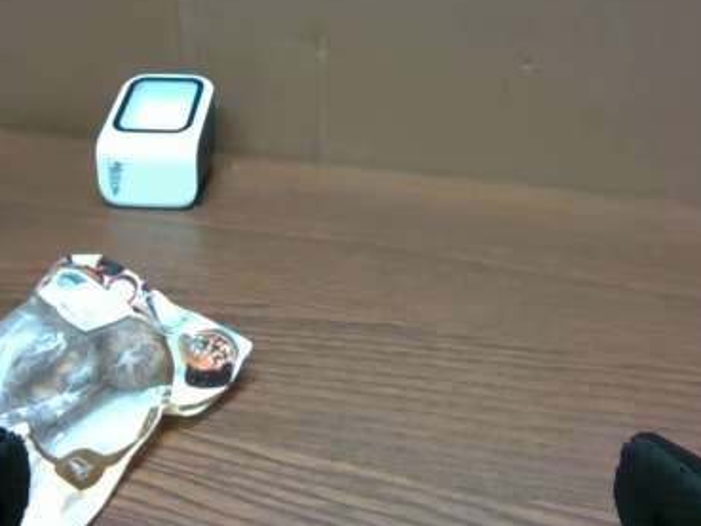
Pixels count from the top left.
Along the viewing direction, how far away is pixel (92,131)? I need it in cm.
It's 69.4 cm away.
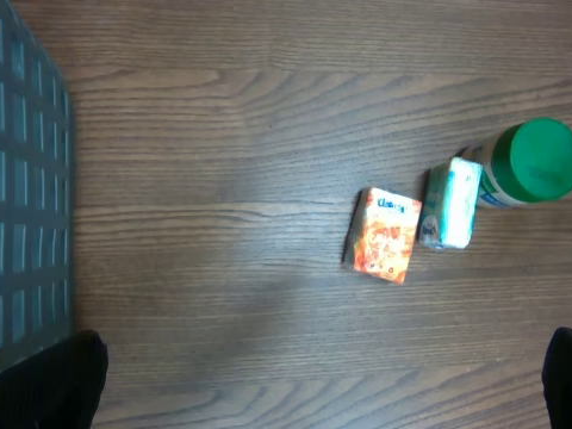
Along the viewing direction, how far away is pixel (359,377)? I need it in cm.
It's 34.8 cm away.
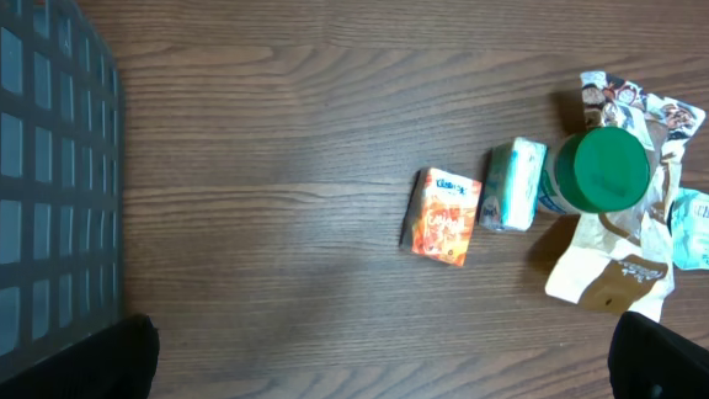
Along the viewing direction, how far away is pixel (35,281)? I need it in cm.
It's 18.4 cm away.
